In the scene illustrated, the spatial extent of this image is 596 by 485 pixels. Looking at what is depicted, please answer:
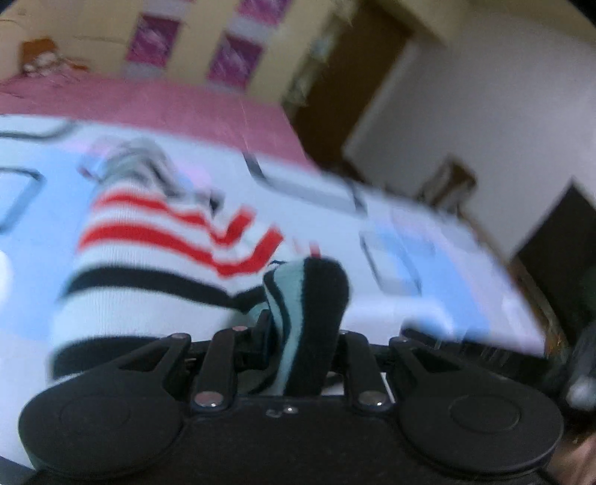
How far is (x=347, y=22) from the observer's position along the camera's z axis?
198.6cm

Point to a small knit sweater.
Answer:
[149,254]

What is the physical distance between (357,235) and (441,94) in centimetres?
259.0

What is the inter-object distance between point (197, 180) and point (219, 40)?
6.940 feet

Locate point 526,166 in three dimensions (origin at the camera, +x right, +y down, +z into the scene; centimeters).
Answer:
(168.4, -64.6, 142.2)

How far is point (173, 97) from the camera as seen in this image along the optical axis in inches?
46.46

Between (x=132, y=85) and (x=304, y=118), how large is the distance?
1937 millimetres

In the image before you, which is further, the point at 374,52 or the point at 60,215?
the point at 374,52

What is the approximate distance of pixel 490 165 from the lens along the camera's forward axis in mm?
1690

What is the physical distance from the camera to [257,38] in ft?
5.625

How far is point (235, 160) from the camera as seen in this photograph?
428 mm

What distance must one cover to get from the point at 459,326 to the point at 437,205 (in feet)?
6.586

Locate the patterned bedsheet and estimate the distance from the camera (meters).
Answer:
(410, 246), 0.501 meters

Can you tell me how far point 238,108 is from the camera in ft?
4.742

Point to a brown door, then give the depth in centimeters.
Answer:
(335,86), 253.1 centimeters

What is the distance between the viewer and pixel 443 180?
205.3 cm

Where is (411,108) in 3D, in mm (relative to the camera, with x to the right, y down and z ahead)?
(1185, -1510, 2401)

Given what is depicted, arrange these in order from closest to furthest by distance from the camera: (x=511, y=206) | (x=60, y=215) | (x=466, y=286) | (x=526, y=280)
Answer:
1. (x=60, y=215)
2. (x=466, y=286)
3. (x=526, y=280)
4. (x=511, y=206)

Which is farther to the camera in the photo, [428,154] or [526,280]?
[428,154]

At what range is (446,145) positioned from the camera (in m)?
2.060
